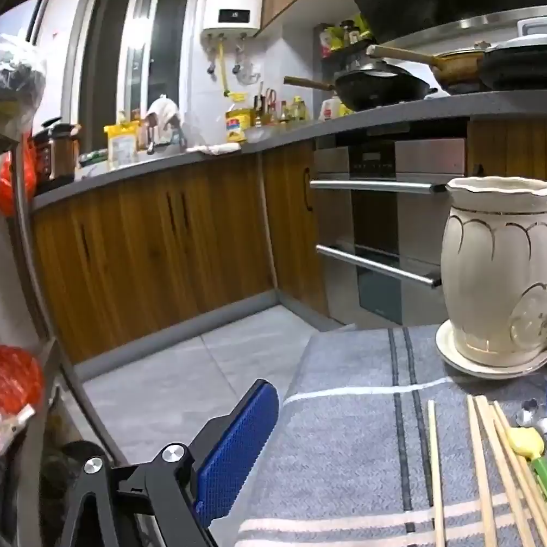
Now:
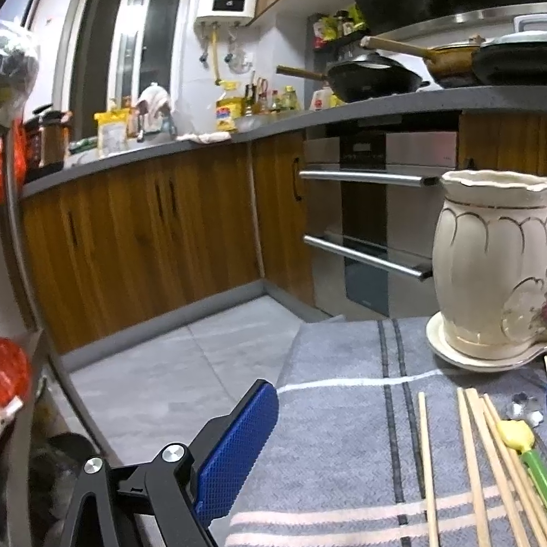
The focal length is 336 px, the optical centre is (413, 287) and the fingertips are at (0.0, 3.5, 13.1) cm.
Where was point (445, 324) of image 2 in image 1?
[455, 332]
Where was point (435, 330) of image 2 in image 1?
[445, 338]
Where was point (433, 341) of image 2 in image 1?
[443, 349]
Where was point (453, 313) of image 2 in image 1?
[461, 321]
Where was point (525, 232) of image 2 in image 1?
[531, 238]
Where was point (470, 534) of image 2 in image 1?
[478, 542]
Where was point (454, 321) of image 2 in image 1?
[463, 328]
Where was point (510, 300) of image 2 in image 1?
[518, 307]
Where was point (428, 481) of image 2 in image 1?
[436, 489]
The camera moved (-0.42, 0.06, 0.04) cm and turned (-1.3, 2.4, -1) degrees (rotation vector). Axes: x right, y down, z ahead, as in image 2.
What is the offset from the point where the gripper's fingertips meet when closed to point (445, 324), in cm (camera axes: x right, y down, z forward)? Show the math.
In image 1: (455, 332)
Lens distortion: small
With the camera's turn undone = (455, 332) rotated by (1.3, -2.4, 1) degrees = (440, 325)
Shift in x = 440 - 445 = -5 px, too small to triangulate
Depth by eye: about 27.0 cm
Right of the camera = (x - centre x) * depth / focal length = (445 - 413) * 27.0 / 336 = 2.6 cm
Down from the camera = (y - centre y) * depth / focal length = (324 - 287) * 27.0 / 336 = 3.0 cm
From the fingertips = (right, down, depth) - fingertips = (2.6, 3.0, 27.0) - (0.0, 3.5, 13.1) = (2.6, -0.5, 13.9) cm
Between the fingers? no
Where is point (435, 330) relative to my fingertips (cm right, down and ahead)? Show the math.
In image 1: (445, 338)
Lens distortion: small
With the camera's turn undone = (445, 338) rotated by (1.3, -2.4, 1) degrees = (430, 331)
Shift in x = 430 - 435 = -5 px, too small to triangulate
Depth by eye: about 29.0 cm
Right of the camera = (x - centre x) * depth / focal length = (435 - 413) * 29.0 / 336 = 1.9 cm
Down from the camera = (y - centre y) * depth / focal length = (330 - 287) * 29.0 / 336 = 3.7 cm
From the fingertips = (right, down, depth) - fingertips = (1.9, 3.7, 29.0) - (0.0, 3.5, 13.1) = (1.9, 0.2, 15.9) cm
Between the fingers? no
